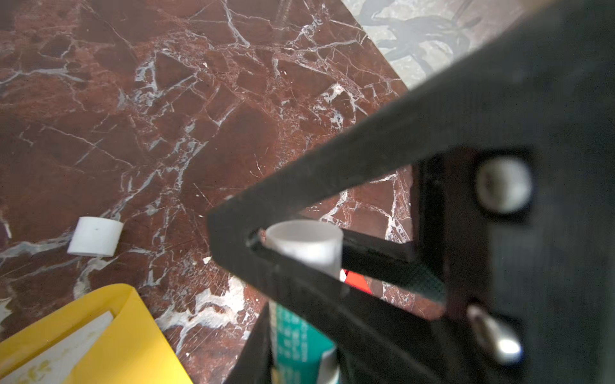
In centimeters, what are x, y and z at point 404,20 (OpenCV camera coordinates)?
(21.1, -34.2, 46.0)

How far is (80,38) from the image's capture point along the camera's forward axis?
0.202m

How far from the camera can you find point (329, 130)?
30.1 cm

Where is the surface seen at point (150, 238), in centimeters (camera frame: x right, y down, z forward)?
(-12.6, 3.5, 17.3)

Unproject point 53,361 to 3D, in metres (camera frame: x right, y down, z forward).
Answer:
(-0.152, 0.096, 0.129)

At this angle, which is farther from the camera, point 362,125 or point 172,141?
point 172,141

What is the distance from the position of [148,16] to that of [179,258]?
0.834ft

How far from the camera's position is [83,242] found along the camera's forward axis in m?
0.139

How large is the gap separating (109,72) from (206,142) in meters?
0.104

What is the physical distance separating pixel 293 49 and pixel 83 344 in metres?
0.369

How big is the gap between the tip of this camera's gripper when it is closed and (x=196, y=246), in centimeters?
13.0

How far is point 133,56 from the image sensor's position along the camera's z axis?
0.218 metres

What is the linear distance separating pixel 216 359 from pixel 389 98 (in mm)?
425

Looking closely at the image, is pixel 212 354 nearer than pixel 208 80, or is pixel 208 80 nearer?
pixel 212 354

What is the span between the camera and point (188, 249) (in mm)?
182

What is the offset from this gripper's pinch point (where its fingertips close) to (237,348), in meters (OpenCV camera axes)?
(-0.055, 0.067, 0.077)

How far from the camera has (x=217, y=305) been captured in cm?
17.7

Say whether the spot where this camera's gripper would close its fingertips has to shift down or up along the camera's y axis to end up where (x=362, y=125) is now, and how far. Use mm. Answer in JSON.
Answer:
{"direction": "up", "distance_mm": 60}

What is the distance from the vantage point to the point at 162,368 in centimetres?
14.9

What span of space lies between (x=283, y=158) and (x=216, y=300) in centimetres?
15.0

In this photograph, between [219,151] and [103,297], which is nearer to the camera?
[103,297]

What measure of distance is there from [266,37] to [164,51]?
13.9cm

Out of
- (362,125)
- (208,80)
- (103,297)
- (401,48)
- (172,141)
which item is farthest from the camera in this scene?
(401,48)

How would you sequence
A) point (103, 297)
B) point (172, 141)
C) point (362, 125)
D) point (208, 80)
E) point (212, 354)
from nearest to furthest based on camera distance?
point (362, 125) < point (103, 297) < point (212, 354) < point (172, 141) < point (208, 80)

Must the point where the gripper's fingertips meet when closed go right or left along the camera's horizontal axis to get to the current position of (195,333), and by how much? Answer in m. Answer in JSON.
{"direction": "left", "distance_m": 0.085}

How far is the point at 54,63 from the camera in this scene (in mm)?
186

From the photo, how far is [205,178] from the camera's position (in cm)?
20.8
